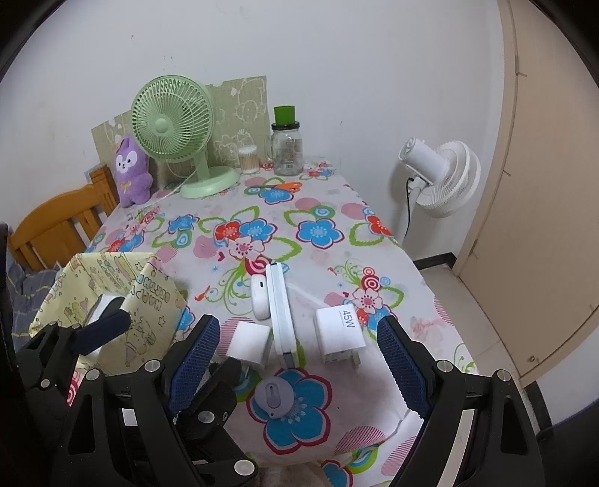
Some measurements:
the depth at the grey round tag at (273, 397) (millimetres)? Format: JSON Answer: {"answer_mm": 192}
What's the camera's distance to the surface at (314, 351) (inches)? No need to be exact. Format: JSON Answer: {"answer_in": 9}
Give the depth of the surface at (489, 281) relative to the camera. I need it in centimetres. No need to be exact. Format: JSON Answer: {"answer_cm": 93}
